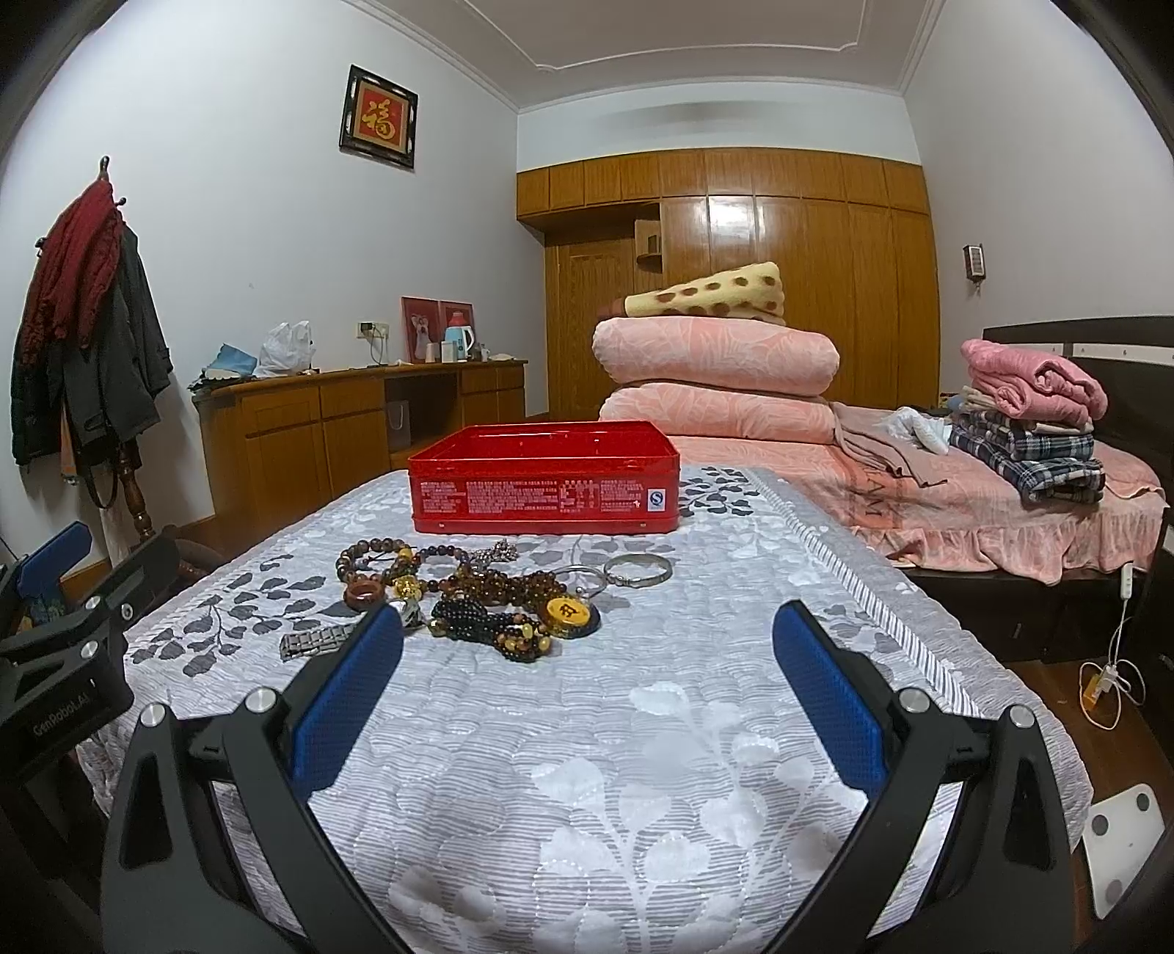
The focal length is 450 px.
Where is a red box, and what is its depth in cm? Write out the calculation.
Location: (593, 475)
Edges: (409, 479), (679, 476)
Size in pixels = sqrt((679 - 409)^2 + (479 - 476)^2) = 270 px
True size ≈ 23.8 cm
Depth = focal length * true size / size in pixels = 450 * 23.8 / 270 = 39.7 cm
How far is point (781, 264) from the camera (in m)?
2.951
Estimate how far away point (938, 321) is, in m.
2.576
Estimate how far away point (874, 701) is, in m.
0.063
